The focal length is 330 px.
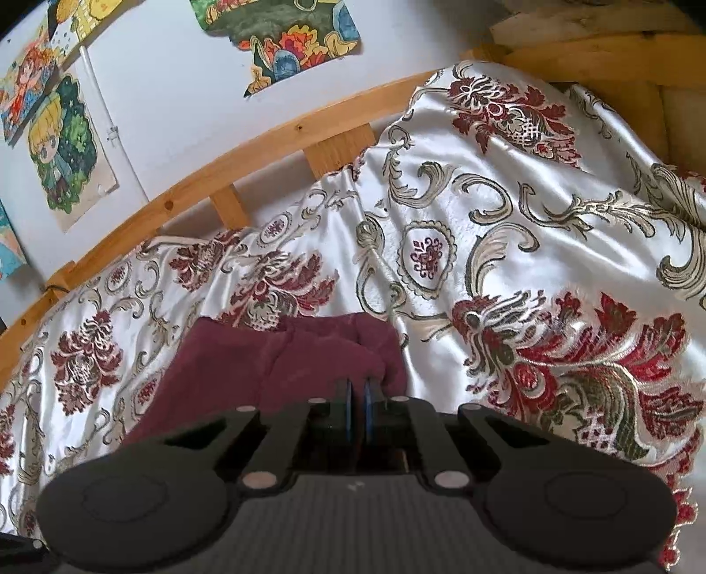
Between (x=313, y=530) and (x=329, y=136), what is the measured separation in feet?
1.779

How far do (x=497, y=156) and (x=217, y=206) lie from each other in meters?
0.481

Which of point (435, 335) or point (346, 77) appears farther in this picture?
point (346, 77)

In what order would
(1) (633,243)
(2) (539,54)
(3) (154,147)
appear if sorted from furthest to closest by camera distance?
(3) (154,147)
(2) (539,54)
(1) (633,243)

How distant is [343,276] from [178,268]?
0.373 metres

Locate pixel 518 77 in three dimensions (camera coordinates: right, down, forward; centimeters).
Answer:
(19.5, -27.6, 28.7)

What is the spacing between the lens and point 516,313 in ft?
0.541

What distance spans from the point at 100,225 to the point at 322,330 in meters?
0.698

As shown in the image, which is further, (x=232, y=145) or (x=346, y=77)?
(x=232, y=145)

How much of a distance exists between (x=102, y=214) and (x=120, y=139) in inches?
7.40

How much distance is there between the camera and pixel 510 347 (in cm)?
15.8

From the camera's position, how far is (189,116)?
0.500 m

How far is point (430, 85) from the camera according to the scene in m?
0.346

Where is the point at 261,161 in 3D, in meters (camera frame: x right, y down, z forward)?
(-0.162, -0.247, 0.500)

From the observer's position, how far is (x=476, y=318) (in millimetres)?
190

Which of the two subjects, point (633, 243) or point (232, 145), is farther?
point (232, 145)

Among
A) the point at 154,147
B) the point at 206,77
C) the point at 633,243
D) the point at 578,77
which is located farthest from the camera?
the point at 154,147

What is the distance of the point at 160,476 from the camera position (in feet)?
0.161

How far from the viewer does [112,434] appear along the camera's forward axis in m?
0.304

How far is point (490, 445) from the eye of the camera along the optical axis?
0.211 ft

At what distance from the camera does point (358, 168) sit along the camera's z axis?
0.419 meters

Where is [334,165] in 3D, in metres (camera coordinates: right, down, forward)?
(-0.038, -0.236, 0.511)

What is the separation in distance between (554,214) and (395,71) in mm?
459
